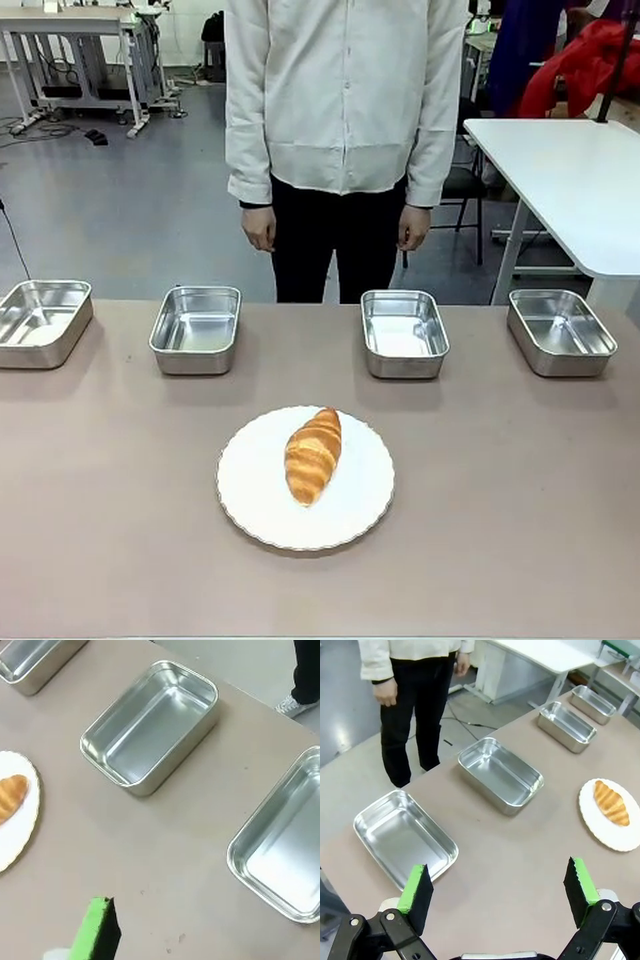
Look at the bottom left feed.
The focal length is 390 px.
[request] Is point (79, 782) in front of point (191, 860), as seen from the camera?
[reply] Nope
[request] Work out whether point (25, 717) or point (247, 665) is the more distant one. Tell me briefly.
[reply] Given point (25, 717) and point (247, 665), the farther one from the lens is point (247, 665).
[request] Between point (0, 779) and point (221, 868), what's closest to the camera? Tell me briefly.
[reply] Between point (0, 779) and point (221, 868), the one closer to the camera is point (221, 868).
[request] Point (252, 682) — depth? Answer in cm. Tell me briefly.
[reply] The z-distance from the camera to point (252, 682) is 162.5 cm.
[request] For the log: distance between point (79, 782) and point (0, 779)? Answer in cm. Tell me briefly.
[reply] From point (79, 782) to point (0, 779) it is 16.0 cm.
